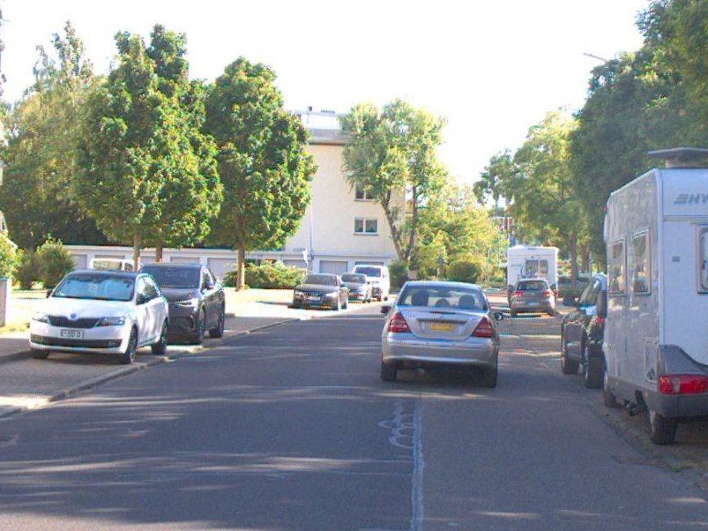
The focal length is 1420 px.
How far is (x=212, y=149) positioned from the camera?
65.1 meters

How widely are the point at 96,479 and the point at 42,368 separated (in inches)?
456

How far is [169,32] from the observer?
66.0 m

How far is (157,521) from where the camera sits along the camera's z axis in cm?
861

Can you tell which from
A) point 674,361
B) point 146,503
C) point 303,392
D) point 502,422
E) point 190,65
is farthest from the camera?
point 190,65

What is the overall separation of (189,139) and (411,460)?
52.5 m

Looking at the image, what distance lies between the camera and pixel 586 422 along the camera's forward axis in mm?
15884

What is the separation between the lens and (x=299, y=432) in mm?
13409

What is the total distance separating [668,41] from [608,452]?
14649 mm

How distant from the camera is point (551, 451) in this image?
1325 centimetres

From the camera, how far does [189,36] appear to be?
216ft

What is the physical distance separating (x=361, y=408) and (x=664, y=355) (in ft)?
13.4

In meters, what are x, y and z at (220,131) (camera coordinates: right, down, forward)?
(-6.61, -6.36, 71.56)

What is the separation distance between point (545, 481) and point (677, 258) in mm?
3161

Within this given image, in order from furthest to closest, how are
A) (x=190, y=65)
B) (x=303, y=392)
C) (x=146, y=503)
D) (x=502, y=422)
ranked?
(x=190, y=65) → (x=303, y=392) → (x=502, y=422) → (x=146, y=503)

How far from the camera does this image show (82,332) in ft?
76.1

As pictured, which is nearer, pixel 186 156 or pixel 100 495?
pixel 100 495

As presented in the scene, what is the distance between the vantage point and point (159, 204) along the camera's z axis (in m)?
52.1

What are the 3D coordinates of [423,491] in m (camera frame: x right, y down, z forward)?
(0.50, 1.54, 10.11)

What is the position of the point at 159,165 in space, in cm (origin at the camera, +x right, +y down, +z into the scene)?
(-703, -344, 5195)

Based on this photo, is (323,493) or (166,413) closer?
(323,493)

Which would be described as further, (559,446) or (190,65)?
(190,65)

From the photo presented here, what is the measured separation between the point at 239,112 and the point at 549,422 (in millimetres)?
57094
